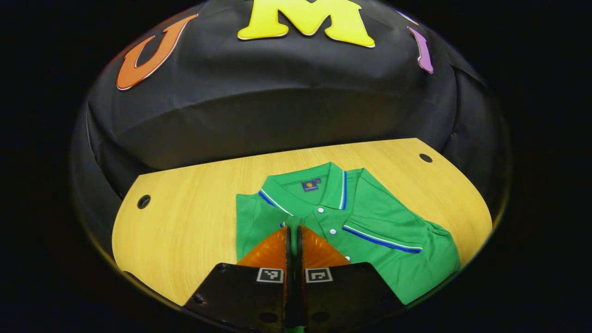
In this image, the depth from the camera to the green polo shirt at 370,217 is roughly 19.3 centimeters.
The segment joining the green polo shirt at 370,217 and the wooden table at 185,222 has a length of 30.7 centimeters.
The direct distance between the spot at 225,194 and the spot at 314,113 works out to 27.4 centimeters.
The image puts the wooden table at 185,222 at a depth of 19.0 centimeters.
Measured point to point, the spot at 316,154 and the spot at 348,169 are 9.2 centimeters apart.
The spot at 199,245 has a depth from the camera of 15.8 centimeters.
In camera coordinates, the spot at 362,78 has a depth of 26.4 centimeters.
